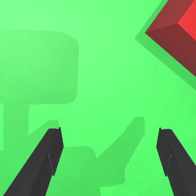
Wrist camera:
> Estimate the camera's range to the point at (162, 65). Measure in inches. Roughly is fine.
Approx. 5 in
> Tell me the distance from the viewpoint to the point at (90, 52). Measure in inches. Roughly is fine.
Approx. 4 in
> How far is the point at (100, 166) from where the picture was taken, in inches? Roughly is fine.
Approx. 5 in
